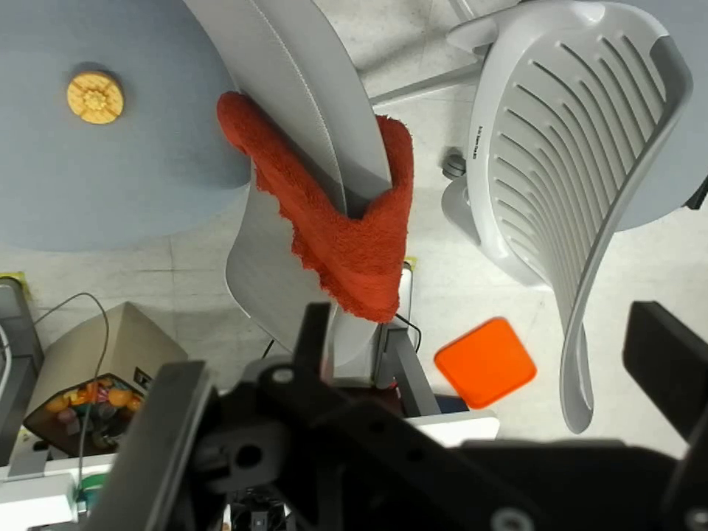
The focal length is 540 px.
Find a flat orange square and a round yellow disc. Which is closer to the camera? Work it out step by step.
Flat orange square: pixel (486, 363), depth ≈ 198.5 cm
Round yellow disc: pixel (96, 97), depth ≈ 76.1 cm
Compare the depths: 76.1 < 198.5
Closer to the camera: round yellow disc
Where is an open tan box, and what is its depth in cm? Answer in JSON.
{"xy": [129, 335], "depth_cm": 143.7}
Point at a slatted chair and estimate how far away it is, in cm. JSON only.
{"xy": [556, 140], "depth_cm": 70.0}
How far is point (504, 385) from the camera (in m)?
2.07
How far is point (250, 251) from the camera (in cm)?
74.1
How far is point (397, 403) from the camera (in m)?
1.73
